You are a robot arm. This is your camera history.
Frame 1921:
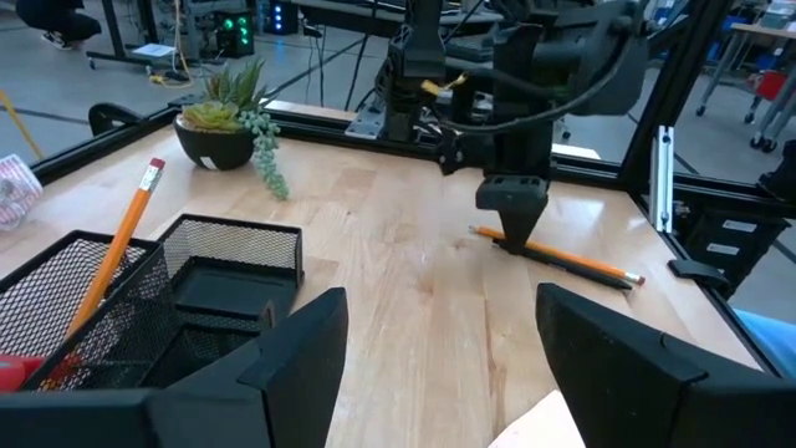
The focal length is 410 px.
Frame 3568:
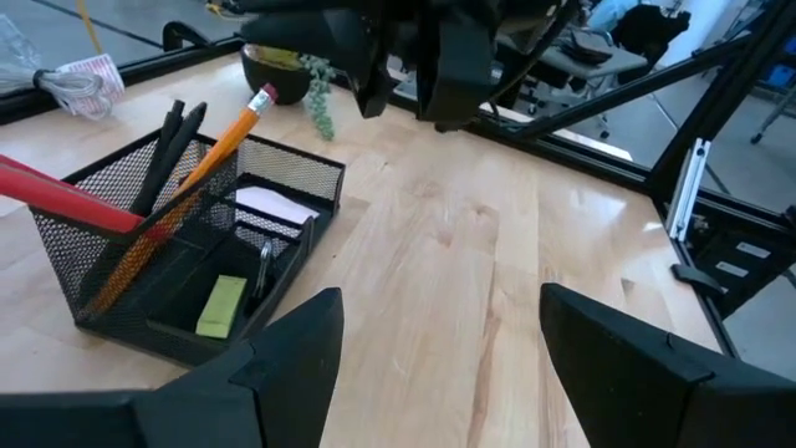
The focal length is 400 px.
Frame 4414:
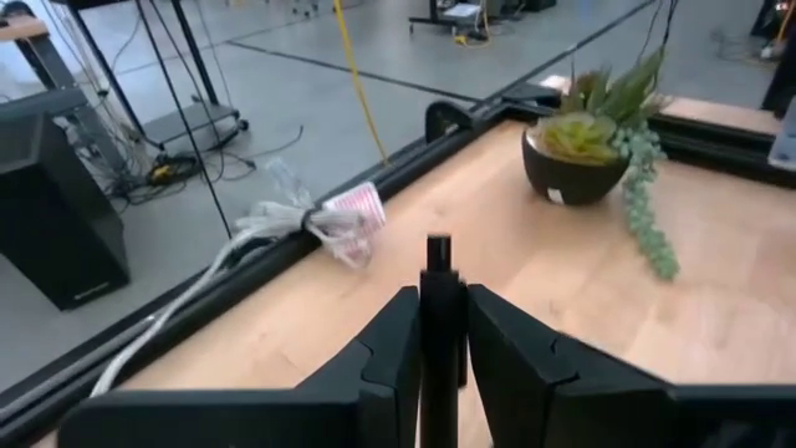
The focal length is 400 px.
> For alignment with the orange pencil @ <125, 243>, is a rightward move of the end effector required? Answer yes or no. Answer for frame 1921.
No
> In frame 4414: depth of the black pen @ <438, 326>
Somewhere near 10.3 centimeters.
